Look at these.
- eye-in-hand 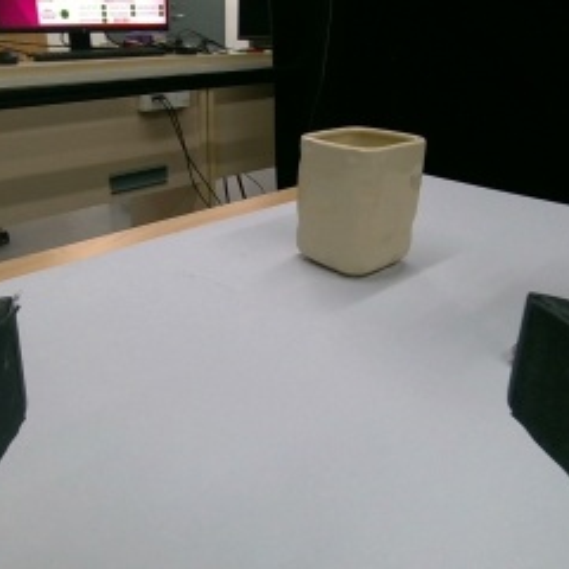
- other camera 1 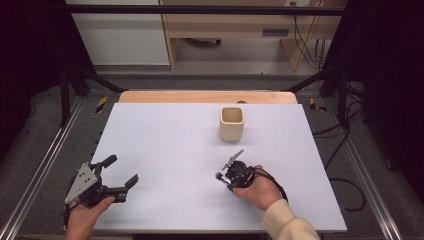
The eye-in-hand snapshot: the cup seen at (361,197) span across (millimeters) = 99
